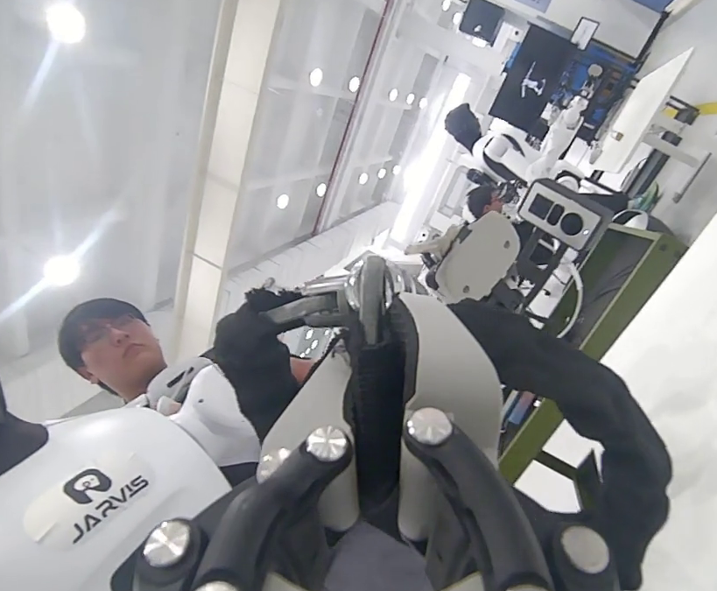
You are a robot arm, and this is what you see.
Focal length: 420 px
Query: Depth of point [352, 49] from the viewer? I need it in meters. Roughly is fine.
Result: Somewhere near 5.42 meters.
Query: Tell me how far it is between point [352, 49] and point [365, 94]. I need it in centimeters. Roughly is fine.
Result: Roughly 59 centimeters in a straight line.
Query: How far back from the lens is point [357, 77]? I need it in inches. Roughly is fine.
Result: About 229 inches.
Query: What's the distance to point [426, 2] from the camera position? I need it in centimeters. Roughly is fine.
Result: 571 centimeters.
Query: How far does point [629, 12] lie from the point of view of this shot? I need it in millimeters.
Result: Its depth is about 4379 millimeters.
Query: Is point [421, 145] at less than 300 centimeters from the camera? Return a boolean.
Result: false
